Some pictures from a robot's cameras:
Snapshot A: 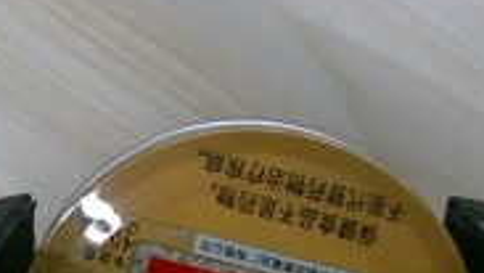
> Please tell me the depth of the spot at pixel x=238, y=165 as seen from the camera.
7 cm.
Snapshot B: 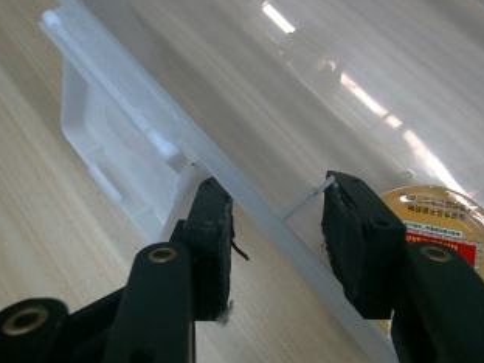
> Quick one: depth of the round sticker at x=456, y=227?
14 cm.
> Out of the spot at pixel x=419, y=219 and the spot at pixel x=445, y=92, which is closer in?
The spot at pixel x=419, y=219.
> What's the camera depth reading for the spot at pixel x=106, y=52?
9 cm.
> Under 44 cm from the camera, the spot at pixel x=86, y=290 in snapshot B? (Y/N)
Y.
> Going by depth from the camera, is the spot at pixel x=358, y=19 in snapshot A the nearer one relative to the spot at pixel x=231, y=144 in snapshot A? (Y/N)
N.
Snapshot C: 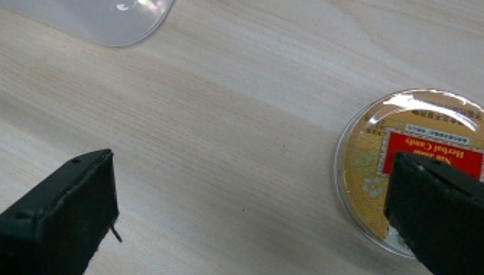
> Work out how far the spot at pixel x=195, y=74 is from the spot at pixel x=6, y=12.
13 cm.
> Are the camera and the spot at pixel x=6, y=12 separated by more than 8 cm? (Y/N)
Y.
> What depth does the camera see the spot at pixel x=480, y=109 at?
14 cm.
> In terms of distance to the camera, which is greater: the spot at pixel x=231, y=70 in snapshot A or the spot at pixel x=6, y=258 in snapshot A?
The spot at pixel x=231, y=70 in snapshot A.
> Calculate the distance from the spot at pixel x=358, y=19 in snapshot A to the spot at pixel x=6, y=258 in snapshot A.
10 cm.
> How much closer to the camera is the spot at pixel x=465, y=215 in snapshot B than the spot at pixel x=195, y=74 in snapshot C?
3 cm.
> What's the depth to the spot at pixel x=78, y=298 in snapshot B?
18 cm.
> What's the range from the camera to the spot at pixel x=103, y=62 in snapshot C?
17 cm.
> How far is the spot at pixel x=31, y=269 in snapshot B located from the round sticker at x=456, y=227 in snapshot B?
21 cm.
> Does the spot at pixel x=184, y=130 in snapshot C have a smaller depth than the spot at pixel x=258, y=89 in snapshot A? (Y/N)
N.
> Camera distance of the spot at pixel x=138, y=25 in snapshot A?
14 cm.
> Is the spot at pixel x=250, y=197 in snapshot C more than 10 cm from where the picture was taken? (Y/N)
Y.
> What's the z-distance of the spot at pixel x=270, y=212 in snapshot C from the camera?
15 cm.
